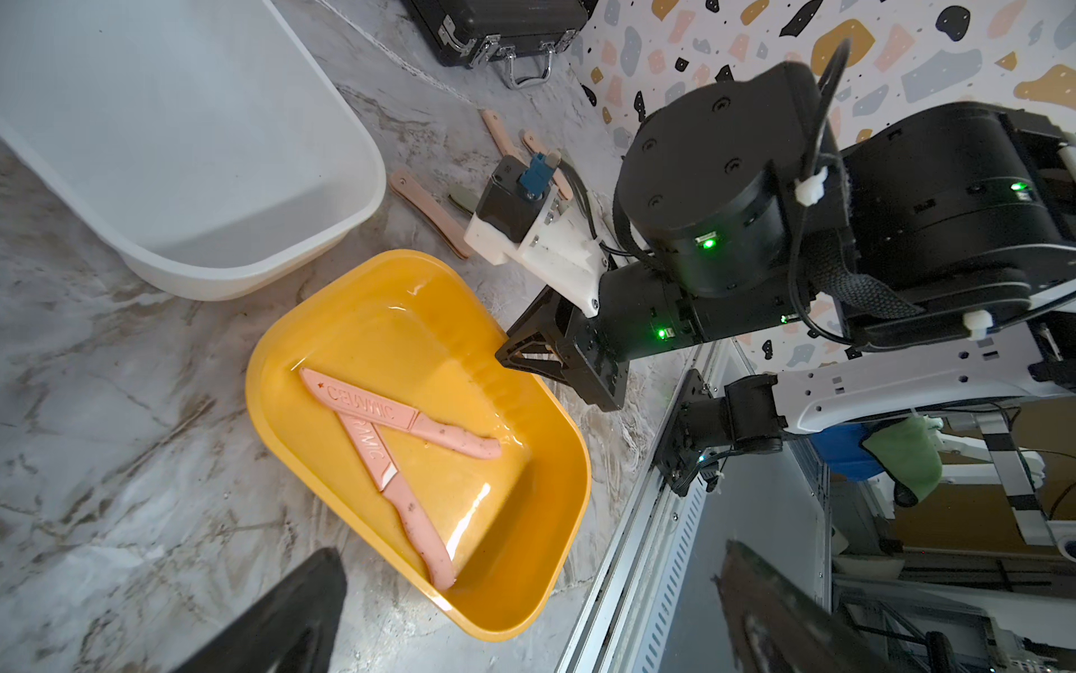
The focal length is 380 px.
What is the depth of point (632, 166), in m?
0.161
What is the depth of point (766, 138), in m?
0.131
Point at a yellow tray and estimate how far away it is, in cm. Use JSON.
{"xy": [398, 330], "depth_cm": 30.8}
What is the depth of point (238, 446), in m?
0.231
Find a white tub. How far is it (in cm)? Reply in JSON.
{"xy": [174, 110], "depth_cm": 25.1}
